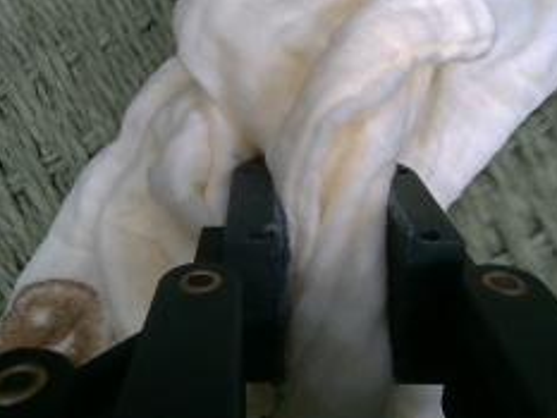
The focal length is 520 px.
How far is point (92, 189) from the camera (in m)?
0.110
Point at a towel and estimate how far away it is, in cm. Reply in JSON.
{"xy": [378, 27], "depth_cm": 8.8}
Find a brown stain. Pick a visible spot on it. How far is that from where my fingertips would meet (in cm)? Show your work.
Where the fingertips would meet: at (319, 201), depth: about 11.4 cm
Brown stain: at (53, 314), depth: about 9.9 cm
Ahead = object depth - fingertip depth = 9.9 - 11.4 = -1.5 cm
Right of the fingertips: about -5.2 cm
Down from the fingertips: about 2.1 cm
Total distance = sqrt(ahead^2 + right^2 + down^2) = sqrt((-1.5)^2 + (-5.2)^2 + 2.1^2) = 5.8 cm
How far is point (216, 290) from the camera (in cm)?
6.9
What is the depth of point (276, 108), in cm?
9.5
